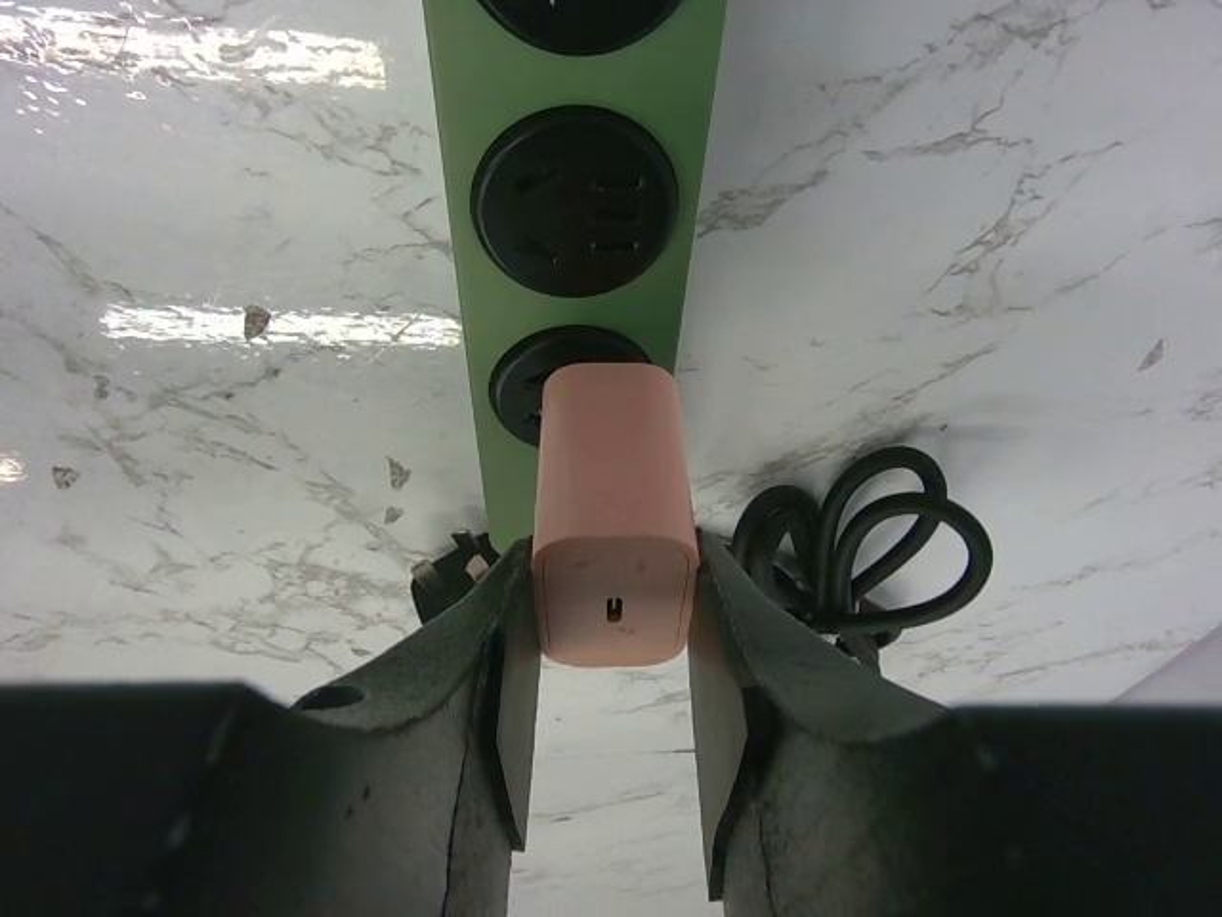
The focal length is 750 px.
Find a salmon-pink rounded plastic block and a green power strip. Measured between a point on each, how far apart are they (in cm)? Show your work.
Salmon-pink rounded plastic block: at (617, 558), depth ≈ 12.3 cm
Green power strip: at (493, 81), depth ≈ 11.4 cm
Difference across the image ≈ 7.7 cm
Depth difference = 12.3 − 11.4 = 0.9 cm
Total distance = √(difference across the image² + depth difference²) = √(7.7² + 0.9²) = 7.8 cm
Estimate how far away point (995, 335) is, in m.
0.208
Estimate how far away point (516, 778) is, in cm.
10.3
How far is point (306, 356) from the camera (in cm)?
18.7
